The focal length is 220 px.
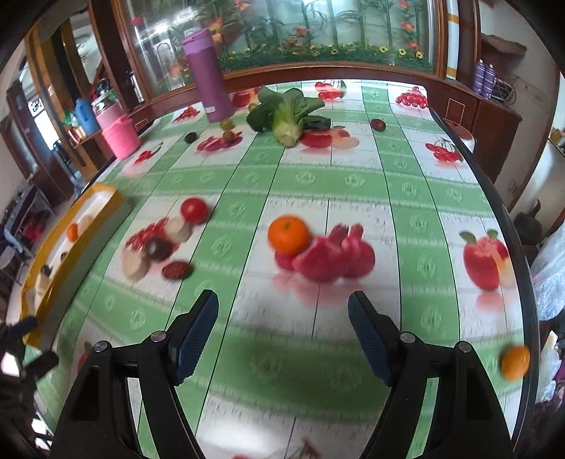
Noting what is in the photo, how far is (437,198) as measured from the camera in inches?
7.99

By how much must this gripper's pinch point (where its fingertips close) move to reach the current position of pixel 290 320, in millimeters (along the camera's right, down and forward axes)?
(6, 28, 27)

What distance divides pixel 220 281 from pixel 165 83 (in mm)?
1509

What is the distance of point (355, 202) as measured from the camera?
0.217 m

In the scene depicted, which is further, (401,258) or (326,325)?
(401,258)

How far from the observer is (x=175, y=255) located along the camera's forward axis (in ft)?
0.687

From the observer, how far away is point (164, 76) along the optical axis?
0.980m

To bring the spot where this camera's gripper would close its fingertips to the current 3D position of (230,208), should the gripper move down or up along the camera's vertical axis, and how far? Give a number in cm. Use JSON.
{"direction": "up", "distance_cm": 6.7}

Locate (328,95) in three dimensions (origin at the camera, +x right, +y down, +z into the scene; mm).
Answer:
(105, -307, 396)

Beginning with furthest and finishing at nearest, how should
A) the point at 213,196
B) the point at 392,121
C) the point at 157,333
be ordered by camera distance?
the point at 392,121 → the point at 213,196 → the point at 157,333

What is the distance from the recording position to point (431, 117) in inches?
12.76

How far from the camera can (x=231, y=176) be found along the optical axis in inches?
10.83

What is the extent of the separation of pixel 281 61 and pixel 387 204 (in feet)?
3.713

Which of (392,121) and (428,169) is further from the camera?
(392,121)

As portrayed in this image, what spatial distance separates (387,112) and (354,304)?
1.353ft

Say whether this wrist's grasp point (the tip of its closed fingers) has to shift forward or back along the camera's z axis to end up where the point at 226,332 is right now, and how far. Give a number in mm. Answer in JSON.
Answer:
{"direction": "forward", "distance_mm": 27}

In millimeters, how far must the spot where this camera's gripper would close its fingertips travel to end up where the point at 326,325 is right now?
49

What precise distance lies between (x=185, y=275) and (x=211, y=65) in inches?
15.92

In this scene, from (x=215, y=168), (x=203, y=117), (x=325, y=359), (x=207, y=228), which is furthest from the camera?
(x=203, y=117)

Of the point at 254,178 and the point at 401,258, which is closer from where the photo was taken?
the point at 401,258

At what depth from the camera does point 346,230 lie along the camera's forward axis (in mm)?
197

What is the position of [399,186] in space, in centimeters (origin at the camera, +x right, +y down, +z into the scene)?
(13.9, -5.7, 22.2)

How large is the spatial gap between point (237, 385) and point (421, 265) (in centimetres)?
18.0

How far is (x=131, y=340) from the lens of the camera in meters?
0.155

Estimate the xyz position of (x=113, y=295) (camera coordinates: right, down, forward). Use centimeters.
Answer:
(-19.4, 7.0, 18.9)

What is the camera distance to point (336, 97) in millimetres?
393

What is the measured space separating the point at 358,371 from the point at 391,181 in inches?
8.15
